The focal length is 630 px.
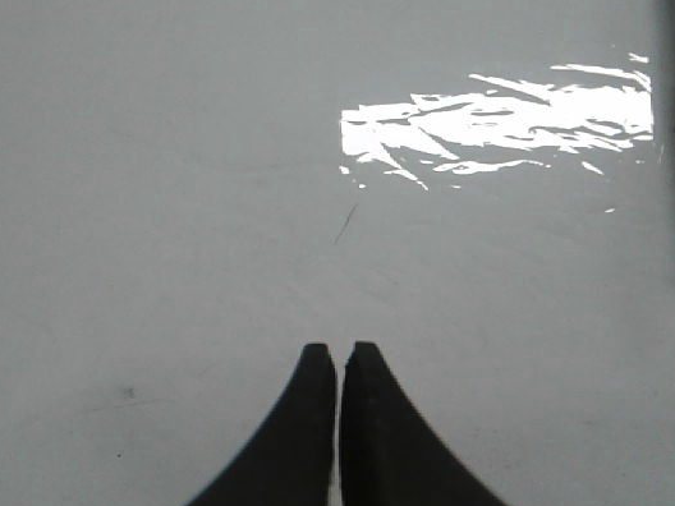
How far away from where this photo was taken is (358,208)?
8.52 inches

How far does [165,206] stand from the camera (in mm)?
217

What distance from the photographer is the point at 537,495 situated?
0.186m

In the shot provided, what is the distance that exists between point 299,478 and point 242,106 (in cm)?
17.7

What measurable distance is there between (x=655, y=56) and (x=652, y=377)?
11.9 centimetres

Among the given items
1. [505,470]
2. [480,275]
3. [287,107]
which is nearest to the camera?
[505,470]

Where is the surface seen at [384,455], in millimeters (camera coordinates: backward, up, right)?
(-79, -25, 6)

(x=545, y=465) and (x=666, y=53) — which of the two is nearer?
(x=545, y=465)

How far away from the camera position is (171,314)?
20.5 centimetres

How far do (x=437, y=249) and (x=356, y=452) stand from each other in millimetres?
128

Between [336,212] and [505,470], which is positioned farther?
[336,212]

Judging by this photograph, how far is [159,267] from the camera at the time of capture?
8.27 inches

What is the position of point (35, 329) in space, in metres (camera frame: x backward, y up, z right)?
(-0.204, -0.024, -0.096)

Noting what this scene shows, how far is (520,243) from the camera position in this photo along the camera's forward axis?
212 mm

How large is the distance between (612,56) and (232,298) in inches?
6.53

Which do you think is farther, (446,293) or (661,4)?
(661,4)

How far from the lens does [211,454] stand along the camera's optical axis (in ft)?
0.630

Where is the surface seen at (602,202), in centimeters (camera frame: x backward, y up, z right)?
(-21.6, 1.7, 9.1)

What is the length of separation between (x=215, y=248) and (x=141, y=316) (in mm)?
32

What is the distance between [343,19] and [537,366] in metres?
0.145

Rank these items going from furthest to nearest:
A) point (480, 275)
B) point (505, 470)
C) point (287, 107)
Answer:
1. point (287, 107)
2. point (480, 275)
3. point (505, 470)

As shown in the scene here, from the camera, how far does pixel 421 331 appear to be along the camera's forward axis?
203mm

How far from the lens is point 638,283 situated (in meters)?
0.207
